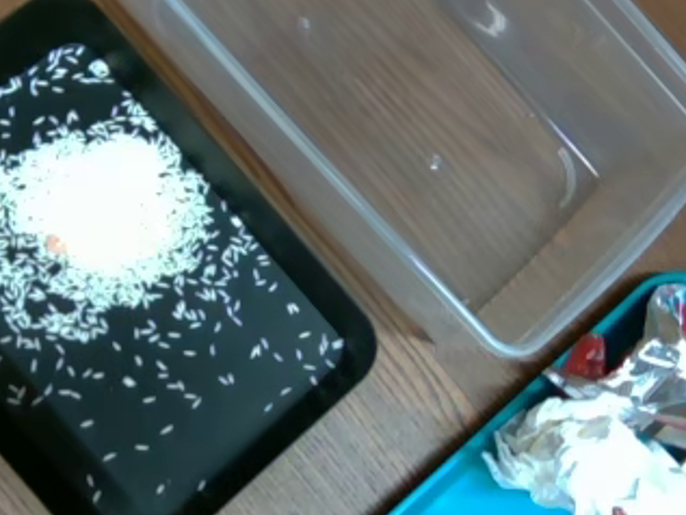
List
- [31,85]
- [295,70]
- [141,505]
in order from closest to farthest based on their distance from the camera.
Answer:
[141,505], [31,85], [295,70]

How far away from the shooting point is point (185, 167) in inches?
16.25

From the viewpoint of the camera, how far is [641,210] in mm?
381

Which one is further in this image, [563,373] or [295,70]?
[295,70]

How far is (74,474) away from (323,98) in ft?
0.870

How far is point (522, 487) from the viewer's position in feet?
1.264

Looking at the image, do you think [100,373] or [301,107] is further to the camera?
[301,107]

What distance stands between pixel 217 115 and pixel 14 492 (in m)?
0.243

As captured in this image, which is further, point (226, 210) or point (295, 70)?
point (295, 70)

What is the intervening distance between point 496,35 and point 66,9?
0.860ft

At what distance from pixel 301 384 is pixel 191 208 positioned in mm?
121

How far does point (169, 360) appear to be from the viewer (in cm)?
38.9

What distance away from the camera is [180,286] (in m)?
0.399

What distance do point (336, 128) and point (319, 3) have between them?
83 millimetres

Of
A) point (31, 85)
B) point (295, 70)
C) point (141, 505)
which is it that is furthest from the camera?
point (295, 70)

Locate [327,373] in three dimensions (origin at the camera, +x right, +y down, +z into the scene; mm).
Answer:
(-10, 68, 409)

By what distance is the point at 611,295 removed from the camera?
460mm

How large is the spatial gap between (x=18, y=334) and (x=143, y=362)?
7.0 cm

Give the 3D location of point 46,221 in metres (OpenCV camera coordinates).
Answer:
(-0.168, -0.020, 0.389)

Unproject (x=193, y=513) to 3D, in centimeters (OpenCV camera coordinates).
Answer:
(-8.3, 14.2, 37.6)

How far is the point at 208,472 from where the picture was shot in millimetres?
383

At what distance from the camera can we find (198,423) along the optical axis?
0.386 m

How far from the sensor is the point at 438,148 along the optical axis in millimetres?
454
